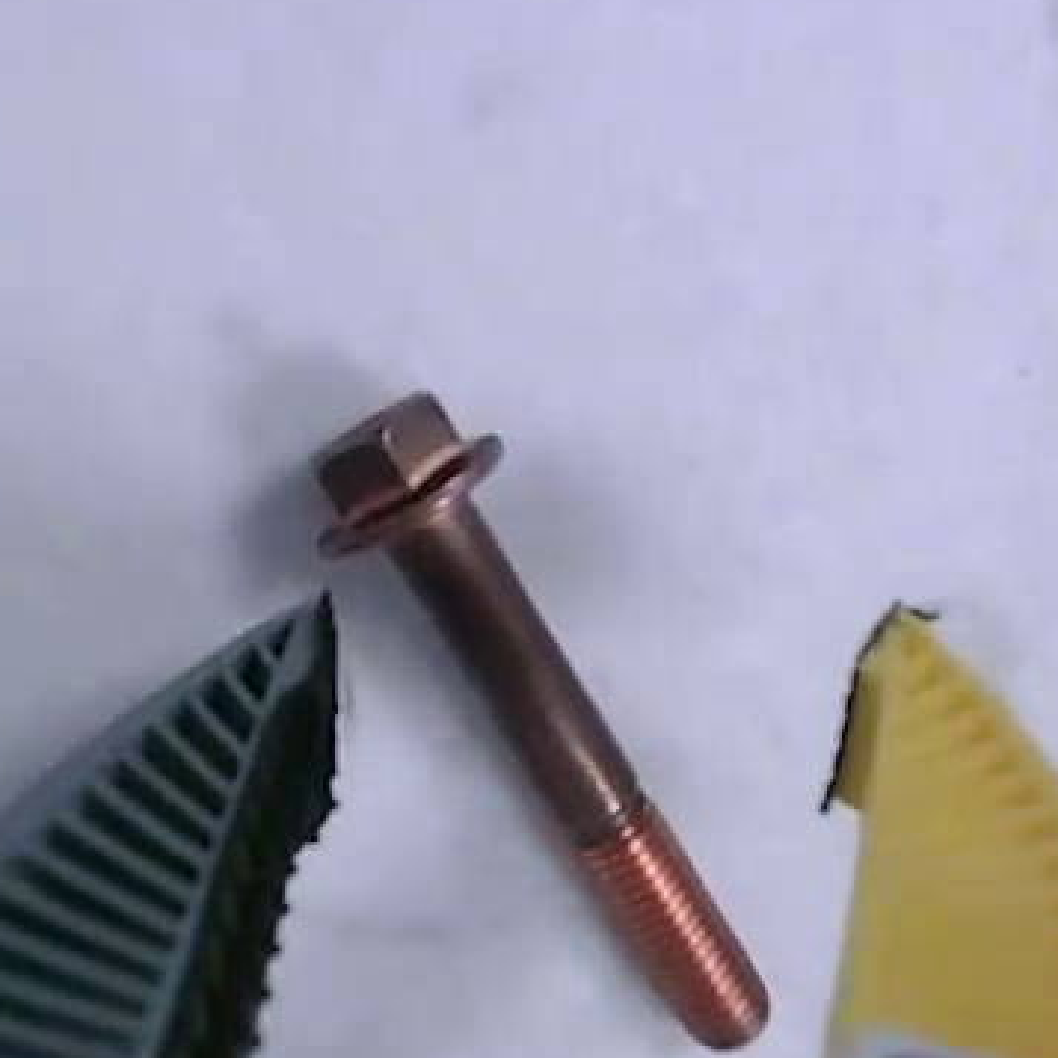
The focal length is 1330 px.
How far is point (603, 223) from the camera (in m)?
0.15
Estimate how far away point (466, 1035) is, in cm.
13.7
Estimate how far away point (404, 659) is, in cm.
13.9
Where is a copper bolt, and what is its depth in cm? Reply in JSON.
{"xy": [398, 475], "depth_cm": 12.8}
